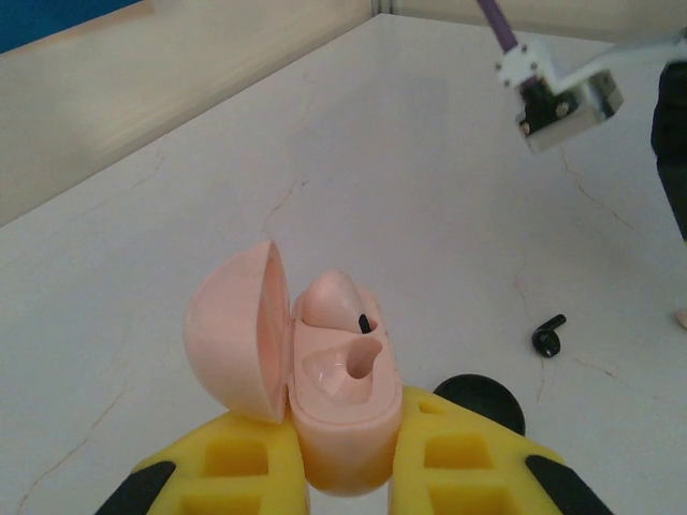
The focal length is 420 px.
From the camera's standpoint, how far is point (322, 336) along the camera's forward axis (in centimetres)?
8.6

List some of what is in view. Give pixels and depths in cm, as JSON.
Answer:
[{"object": "pink case", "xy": [341, 402], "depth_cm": 7.2}, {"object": "lid", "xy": [237, 327], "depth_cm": 6.7}]

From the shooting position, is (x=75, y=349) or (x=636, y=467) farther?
(x=75, y=349)

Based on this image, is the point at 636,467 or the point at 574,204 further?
the point at 574,204

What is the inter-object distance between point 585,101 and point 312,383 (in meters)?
0.188

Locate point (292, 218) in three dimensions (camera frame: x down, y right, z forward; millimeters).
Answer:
(-32, -45, 369)

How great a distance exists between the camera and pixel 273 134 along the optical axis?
0.476 meters

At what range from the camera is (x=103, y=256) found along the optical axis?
0.370 meters

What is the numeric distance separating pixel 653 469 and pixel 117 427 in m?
0.292

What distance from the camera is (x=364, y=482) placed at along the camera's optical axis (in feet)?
0.240

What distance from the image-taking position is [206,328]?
68 millimetres

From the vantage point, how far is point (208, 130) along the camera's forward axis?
503 millimetres

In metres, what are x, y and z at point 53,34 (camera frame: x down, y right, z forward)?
(-0.222, -0.294, 0.421)

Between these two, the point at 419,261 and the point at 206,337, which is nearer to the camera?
the point at 206,337

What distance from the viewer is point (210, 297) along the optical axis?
0.073 metres

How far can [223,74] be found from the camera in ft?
1.893

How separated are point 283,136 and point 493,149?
0.222 m

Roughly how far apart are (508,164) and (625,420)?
0.232 meters
